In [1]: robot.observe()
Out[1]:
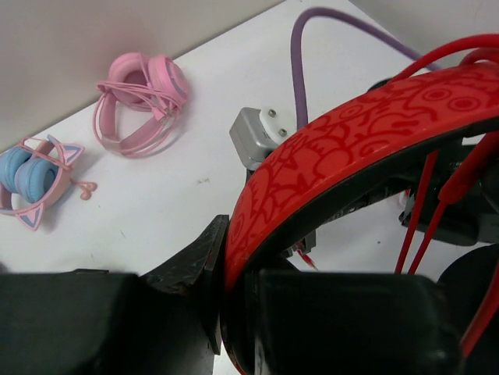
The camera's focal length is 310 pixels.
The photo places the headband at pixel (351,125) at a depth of 7.8 cm.
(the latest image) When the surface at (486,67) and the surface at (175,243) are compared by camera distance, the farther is the surface at (175,243).
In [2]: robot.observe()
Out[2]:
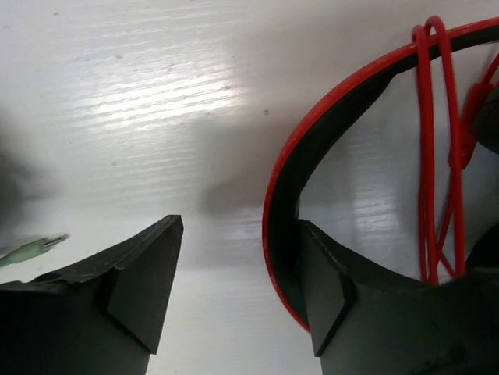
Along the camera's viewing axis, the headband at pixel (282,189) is 14.0 cm out.
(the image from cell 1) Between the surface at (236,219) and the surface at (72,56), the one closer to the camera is the surface at (236,219).
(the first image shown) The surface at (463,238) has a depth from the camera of 24.7 cm.
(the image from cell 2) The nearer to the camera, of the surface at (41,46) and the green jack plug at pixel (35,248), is the surface at (41,46).
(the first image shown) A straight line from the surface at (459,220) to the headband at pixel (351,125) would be 22.3 cm long.
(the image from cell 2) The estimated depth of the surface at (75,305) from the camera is 6.2 cm.
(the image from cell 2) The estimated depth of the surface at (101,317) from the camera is 7.3 cm.
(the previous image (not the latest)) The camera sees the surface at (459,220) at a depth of 24.4 cm.
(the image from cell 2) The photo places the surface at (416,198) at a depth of 17.0 cm.
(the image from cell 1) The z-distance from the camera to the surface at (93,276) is 3.4 cm.
